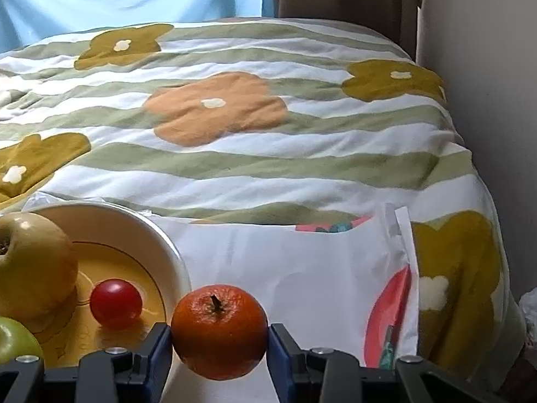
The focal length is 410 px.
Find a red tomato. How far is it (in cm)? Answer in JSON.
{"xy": [114, 301], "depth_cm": 23.3}
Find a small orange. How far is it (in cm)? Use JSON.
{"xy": [217, 325], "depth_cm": 12.8}
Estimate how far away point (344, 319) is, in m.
0.237
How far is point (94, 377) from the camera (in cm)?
8.3
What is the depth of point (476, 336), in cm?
41.7
